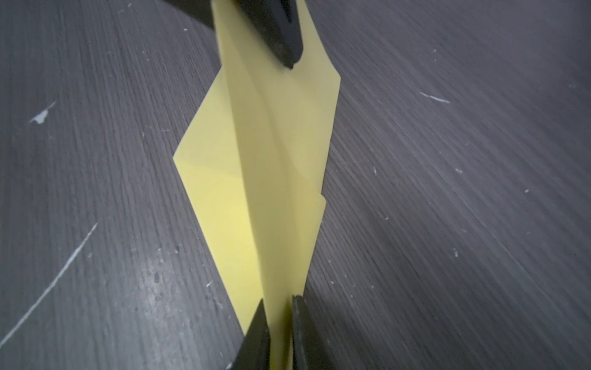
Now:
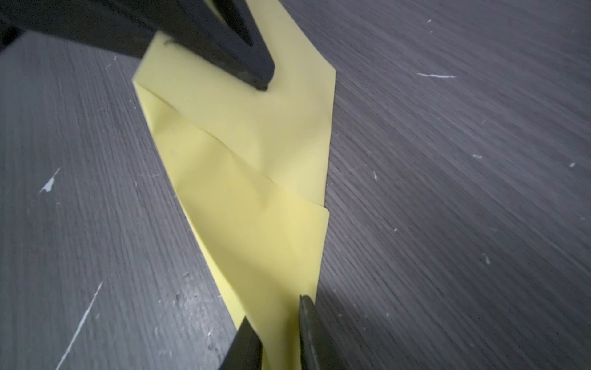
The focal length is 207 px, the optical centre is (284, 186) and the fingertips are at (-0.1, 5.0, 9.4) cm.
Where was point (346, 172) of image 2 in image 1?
[350, 162]
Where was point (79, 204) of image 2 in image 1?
[77, 143]
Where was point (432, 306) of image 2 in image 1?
[409, 283]
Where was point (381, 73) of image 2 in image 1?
[389, 85]
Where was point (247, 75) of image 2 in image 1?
[281, 49]
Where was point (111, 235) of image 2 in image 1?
[111, 179]
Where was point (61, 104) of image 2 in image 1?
[61, 36]
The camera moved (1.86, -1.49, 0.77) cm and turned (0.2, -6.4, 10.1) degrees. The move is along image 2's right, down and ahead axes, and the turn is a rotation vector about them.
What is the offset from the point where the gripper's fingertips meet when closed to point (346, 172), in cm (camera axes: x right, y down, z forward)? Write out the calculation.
Same point in image 1: (350, 162)
Lens distortion: small
Without the rotation = (350, 162) rotated by (-0.2, 6.4, -10.1) degrees = (371, 148)
Disparity in x = 371 - 346 = 25 px
Pixels from centre = 371 - 284 = 87 px
Depth = (focal length * move right - pixels from centre * move ahead) / disparity = (207 * 1.86 - 87 * 0.77) / 25 = (385.02 - 66.99) / 25 = 318.03 / 25 = 12.7 cm
Right of the camera = (x - centre x) * depth / focal length = (346 - 284) * 12.7 / 207 = 3.8 cm
Down from the camera = (y - centre y) * depth / focal length = (172 - 186) * 12.7 / 207 = -0.9 cm
Offset = (right, down, depth) - fingertips = (3.8, -0.9, 12.7) - (-0.1, 5.0, 9.4) = (3.9, -5.9, 3.3) cm
Is that point where the fingertips would close? no
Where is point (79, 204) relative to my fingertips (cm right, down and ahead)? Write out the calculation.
Same point in image 1: (77, 143)
Lens distortion: small
Without the rotation = (77, 143) rotated by (-0.2, 6.4, -10.1) degrees = (115, 179)
Disparity in x = 115 - 79 = 36 px
Pixels from centre = 115 - 284 = -169 px
Depth = (focal length * move right - pixels from centre * move ahead) / disparity = (207 * 1.86 - (-169) * 0.77) / 36 = (385.02 - (-130.13)) / 36 = 515.15 / 36 = 14.3 cm
Right of the camera = (x - centre x) * depth / focal length = (79 - 284) * 14.3 / 207 = -14.2 cm
Down from the camera = (y - centre y) * depth / focal length = (204 - 186) * 14.3 / 207 = 1.2 cm
Offset = (right, down, depth) - fingertips = (-14.2, 1.2, 14.3) - (-0.1, 5.0, 9.4) = (-14.1, -3.8, 4.9) cm
Is that point where the fingertips would close? no
